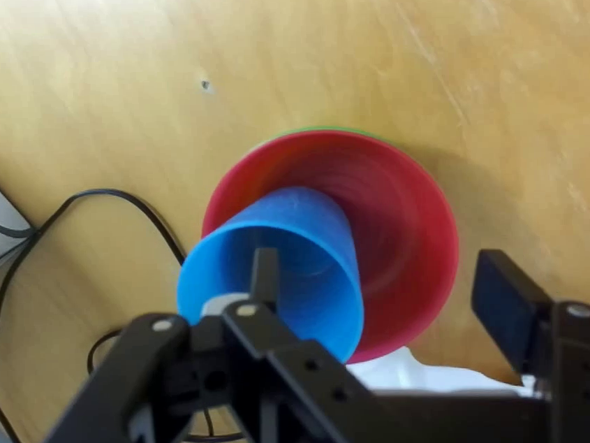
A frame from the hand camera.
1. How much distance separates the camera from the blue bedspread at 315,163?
No blue bedspread in view, so I can't say.
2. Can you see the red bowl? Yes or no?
yes
